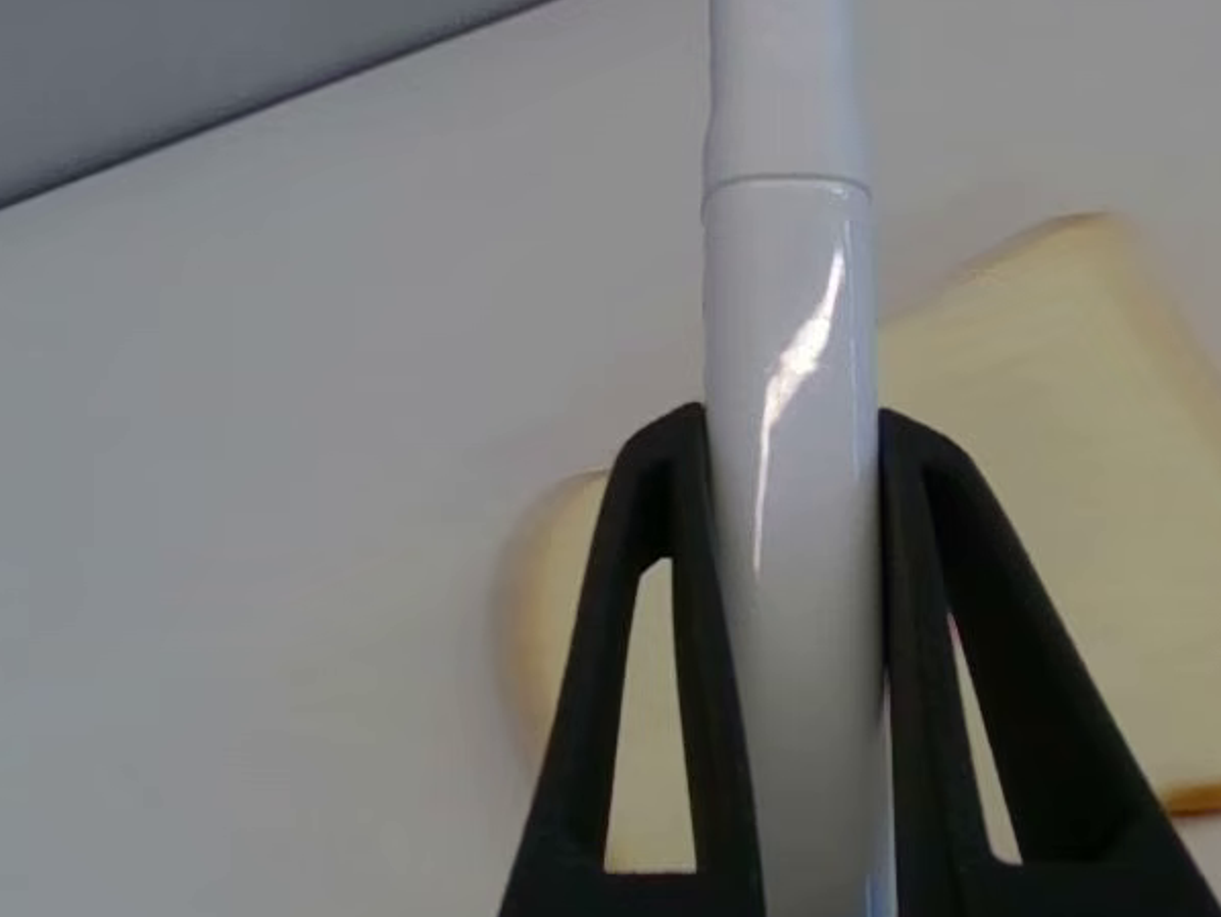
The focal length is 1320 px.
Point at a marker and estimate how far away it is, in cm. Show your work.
Location: (787, 188)
Endpoints: (714, 472), (877, 465)
Size in the image = √((877 - 714)² + (472 - 465)²) = 163 px
Real size ≈ 1.4 cm
Distance = focal length × real size / size in the image = 1320 × 1.4 / 163 = 11.3 cm
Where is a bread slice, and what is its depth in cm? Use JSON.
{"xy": [1050, 368], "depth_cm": 23.9}
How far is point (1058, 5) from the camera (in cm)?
29.6
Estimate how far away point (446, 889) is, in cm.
24.7
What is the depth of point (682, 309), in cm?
28.4
